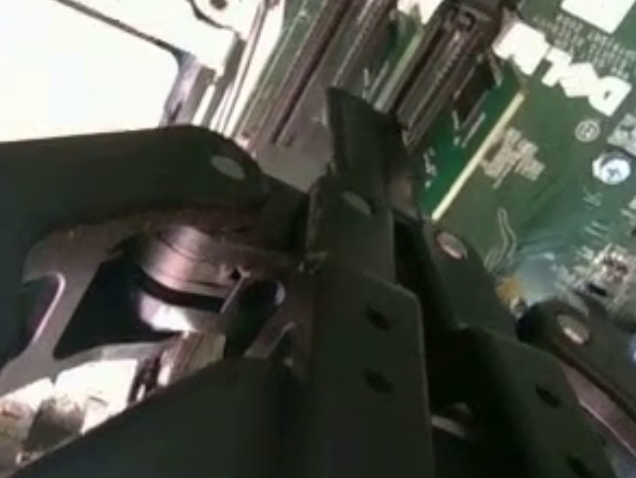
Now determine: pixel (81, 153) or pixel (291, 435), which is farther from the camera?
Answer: pixel (81, 153)
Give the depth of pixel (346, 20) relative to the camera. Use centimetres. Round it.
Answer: approximately 18 cm
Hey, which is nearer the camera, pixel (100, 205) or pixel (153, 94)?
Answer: pixel (100, 205)
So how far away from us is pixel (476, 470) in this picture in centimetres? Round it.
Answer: approximately 9 cm
